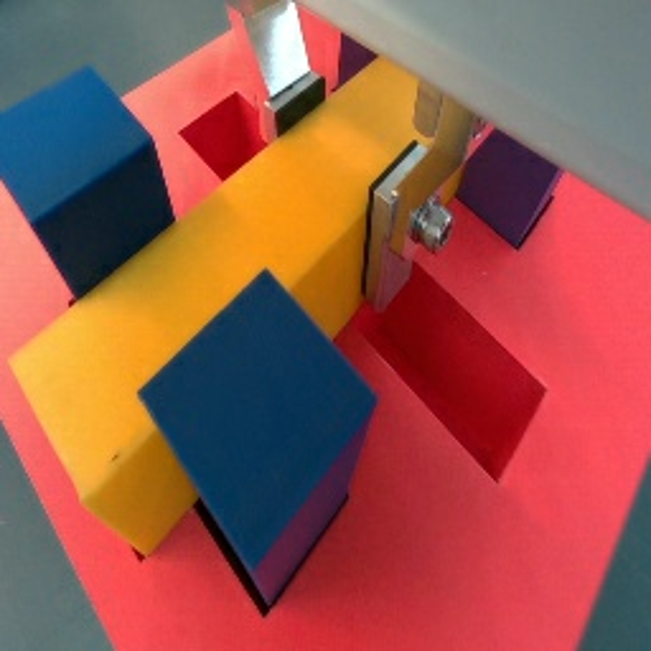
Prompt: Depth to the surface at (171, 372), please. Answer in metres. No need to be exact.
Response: 0.07 metres.

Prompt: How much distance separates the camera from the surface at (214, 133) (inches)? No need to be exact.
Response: 8 inches.

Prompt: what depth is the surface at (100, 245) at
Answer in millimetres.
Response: 97 millimetres.

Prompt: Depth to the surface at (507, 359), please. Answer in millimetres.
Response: 142 millimetres.

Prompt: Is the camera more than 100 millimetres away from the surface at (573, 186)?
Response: Yes.

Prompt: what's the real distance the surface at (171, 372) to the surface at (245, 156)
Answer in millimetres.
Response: 163 millimetres.

